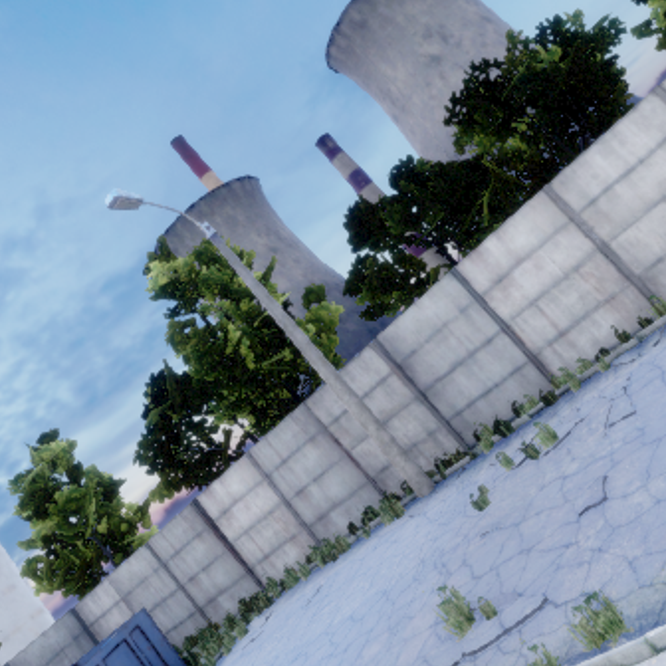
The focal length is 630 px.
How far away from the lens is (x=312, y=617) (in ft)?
47.8

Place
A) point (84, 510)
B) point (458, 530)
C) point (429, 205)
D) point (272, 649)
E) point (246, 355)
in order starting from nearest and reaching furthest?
point (458, 530), point (272, 649), point (429, 205), point (246, 355), point (84, 510)

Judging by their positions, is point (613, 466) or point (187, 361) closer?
point (613, 466)

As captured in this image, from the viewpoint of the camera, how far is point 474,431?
15974mm

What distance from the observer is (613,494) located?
844 centimetres

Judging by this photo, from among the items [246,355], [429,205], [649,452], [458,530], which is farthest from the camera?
[246,355]

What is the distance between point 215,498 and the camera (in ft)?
68.1

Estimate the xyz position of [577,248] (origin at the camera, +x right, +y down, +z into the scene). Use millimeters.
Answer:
(5496, -1942, 14048)

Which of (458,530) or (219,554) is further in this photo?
(219,554)

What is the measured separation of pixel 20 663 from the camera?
23.1 meters

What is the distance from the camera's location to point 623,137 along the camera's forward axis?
13024 mm

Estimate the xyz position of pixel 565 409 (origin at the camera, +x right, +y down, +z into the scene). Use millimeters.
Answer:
(4814, 1506, 13265)

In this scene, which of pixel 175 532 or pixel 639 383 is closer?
pixel 639 383

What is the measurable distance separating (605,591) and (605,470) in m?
2.78

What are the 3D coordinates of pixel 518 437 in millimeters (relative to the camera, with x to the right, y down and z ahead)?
(4092, 2215, 14229)

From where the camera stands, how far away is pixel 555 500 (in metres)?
9.70

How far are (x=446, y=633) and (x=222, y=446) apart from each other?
16732 mm

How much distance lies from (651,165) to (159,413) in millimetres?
19982

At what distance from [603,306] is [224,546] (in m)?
13.7

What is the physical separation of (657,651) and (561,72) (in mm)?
14995

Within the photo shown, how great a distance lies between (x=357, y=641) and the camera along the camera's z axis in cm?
1111

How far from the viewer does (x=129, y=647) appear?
18.5 m

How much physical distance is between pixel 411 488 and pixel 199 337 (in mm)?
8200
